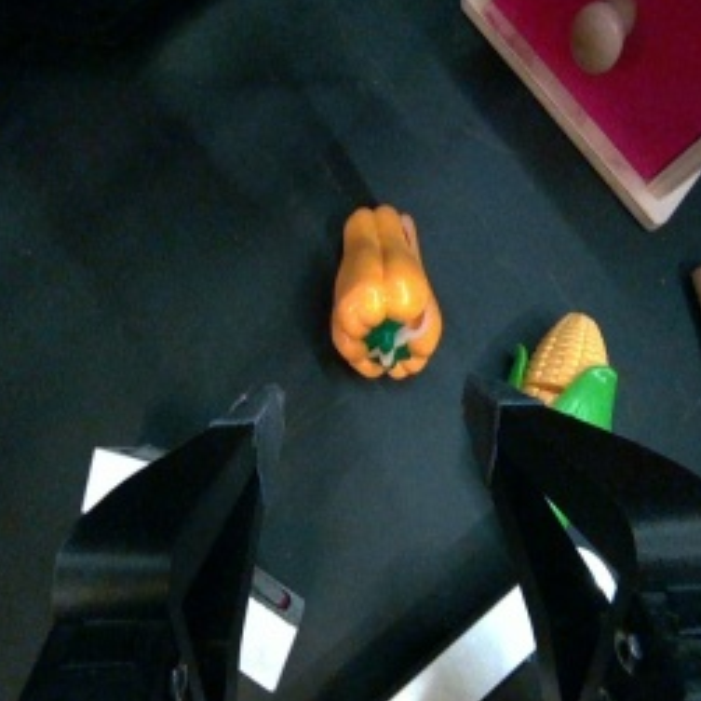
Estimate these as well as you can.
Can you see whether pixel <406, 34> or pixel <534, 604> is farther from the camera?
pixel <406, 34>
Between pixel <386, 506> and pixel <601, 152>, how far is it, in centimeters?
about 19 centimeters
Estimate the distance from the camera to pixel <635, 423>. In centimeters, please.
about 23 centimeters
How far away does pixel <386, 506> sit from the point where this was shot, in centimeters?
about 22 centimeters
distance pixel <501, 205> and pixel <635, 423>
In centimeters, please.
about 11 centimeters
Estimate depth: pixel <601, 152>. In centimeters, please.
about 24 centimeters
Tell me how far it is between pixel <534, 604> and pixel <392, 397>. In centimeters, please.
about 13 centimeters
Where along the depth axis is pixel <392, 397>, counting from the camera, in centimeters?
about 23 centimeters
